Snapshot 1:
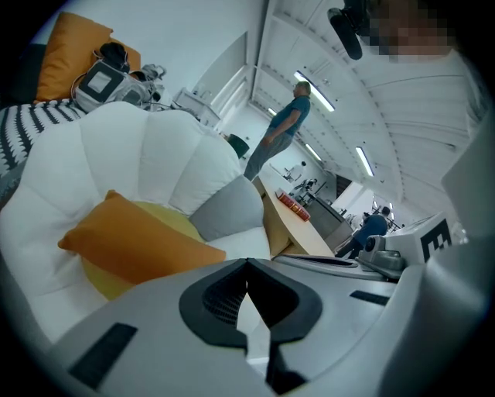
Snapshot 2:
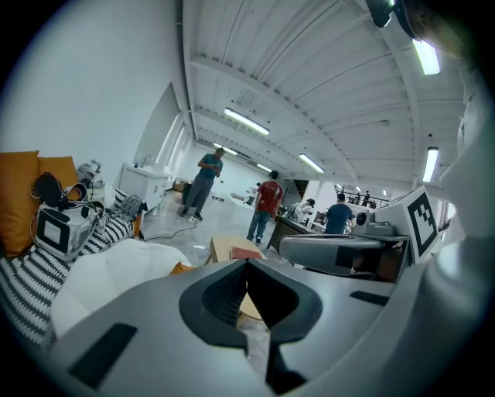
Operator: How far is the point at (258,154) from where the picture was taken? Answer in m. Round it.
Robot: 4.9 m
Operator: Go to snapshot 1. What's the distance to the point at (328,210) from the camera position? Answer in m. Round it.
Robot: 1.7 m
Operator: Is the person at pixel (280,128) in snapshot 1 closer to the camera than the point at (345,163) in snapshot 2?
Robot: yes
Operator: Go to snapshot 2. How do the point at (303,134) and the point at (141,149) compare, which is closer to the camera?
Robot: the point at (141,149)
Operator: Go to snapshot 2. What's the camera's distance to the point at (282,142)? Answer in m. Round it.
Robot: 3.5 m
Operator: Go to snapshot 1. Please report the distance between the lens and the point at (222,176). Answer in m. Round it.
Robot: 0.5 m
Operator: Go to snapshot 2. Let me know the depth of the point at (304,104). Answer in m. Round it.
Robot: 1.7 m
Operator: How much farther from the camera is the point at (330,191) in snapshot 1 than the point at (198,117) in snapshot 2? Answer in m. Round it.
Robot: 1.4 m
